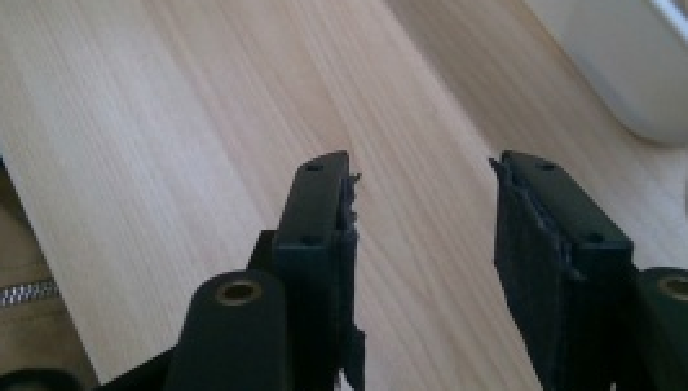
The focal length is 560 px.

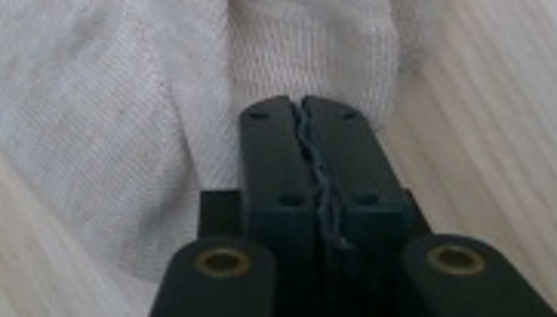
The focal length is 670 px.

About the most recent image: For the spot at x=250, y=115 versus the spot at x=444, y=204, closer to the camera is the spot at x=250, y=115.
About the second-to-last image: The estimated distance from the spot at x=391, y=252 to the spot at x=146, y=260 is 0.095 metres.
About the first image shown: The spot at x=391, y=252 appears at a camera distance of 0.206 metres.
